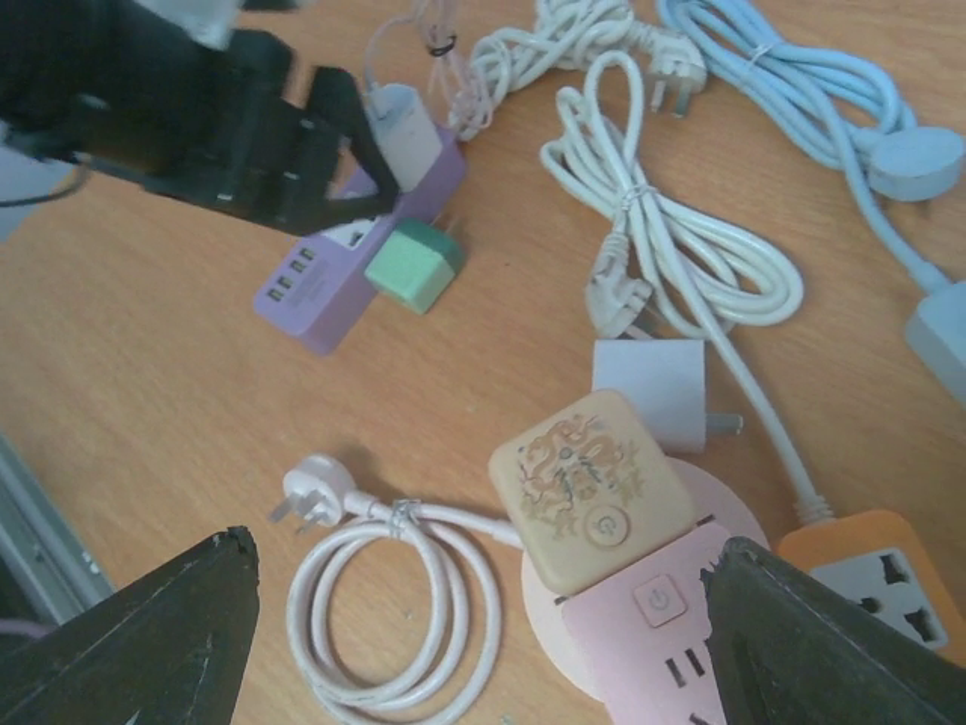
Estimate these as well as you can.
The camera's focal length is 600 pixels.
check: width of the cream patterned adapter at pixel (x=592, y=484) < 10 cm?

yes

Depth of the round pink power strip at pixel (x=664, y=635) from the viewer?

17.6 cm

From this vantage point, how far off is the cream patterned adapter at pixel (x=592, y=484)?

19.9 cm

